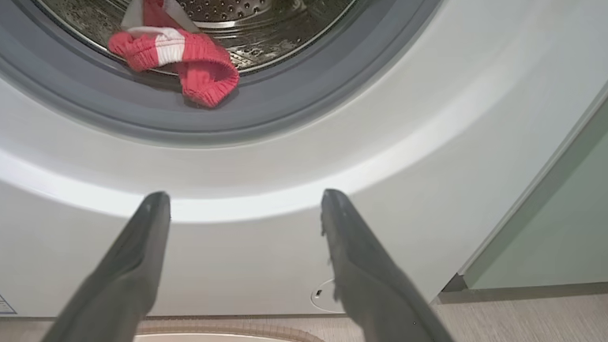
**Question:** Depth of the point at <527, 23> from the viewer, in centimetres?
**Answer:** 26.7

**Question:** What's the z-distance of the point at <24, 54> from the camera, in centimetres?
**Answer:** 23.7

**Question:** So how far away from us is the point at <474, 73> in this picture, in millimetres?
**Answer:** 292

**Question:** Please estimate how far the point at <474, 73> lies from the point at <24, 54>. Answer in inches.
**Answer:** 12.4

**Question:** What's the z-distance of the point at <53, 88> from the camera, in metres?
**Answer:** 0.255

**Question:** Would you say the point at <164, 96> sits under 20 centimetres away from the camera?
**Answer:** No

